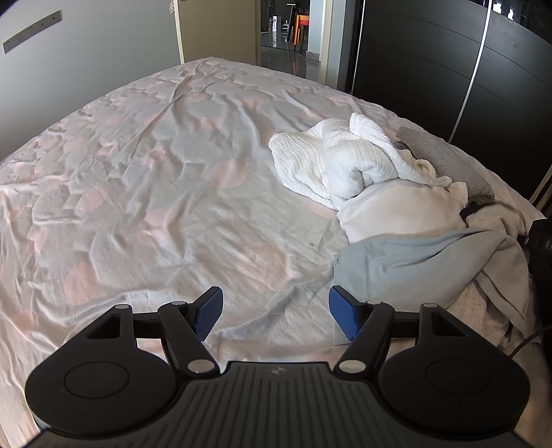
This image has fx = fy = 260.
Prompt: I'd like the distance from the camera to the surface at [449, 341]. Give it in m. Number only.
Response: 0.064

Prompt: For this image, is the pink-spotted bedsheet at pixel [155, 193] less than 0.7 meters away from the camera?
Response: Yes.

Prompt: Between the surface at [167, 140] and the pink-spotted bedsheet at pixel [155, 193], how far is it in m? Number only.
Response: 0.161

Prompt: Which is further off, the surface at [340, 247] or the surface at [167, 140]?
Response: surface at [167, 140]

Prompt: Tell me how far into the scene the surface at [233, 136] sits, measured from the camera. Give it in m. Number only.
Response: 0.467

